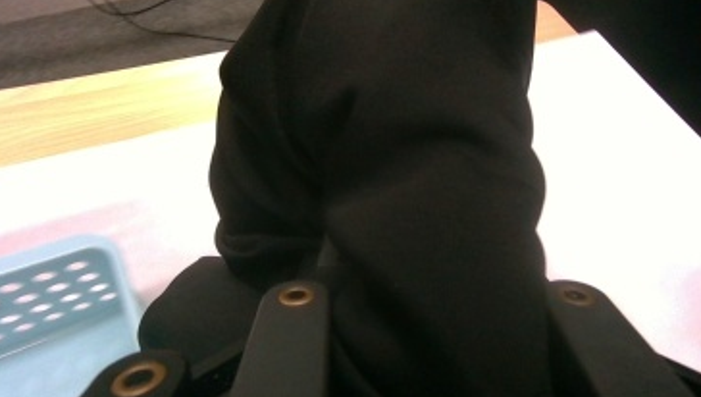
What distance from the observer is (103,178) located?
334 mm

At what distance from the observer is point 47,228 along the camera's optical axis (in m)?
0.307

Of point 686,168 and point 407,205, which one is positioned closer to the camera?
point 407,205

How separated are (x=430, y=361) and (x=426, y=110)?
44mm

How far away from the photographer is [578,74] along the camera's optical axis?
50.4cm

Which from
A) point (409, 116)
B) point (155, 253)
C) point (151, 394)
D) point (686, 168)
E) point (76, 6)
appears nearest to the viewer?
point (151, 394)

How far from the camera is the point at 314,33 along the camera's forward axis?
0.092 meters

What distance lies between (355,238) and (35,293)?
9.28 inches

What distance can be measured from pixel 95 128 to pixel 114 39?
109.2 cm

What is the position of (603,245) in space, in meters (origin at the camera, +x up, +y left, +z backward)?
(-0.045, -0.242, -0.385)

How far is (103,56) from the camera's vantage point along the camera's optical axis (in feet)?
4.053

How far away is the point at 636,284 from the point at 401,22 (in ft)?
1.314

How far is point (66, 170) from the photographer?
13.07 inches

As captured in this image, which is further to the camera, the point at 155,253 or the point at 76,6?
the point at 76,6

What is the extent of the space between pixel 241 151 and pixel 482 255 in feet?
0.251

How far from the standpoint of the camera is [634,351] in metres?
0.060

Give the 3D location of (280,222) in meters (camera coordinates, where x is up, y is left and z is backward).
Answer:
(-0.007, 0.020, -0.119)

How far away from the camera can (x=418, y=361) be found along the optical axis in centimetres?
6.7

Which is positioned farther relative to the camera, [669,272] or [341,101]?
[669,272]

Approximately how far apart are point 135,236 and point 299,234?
247 mm

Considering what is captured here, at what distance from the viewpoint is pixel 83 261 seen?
8.96 inches

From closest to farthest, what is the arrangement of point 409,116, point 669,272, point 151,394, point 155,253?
point 151,394 < point 409,116 < point 155,253 < point 669,272

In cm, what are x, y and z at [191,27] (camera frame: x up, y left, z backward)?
(53.8, 49.9, -134.9)
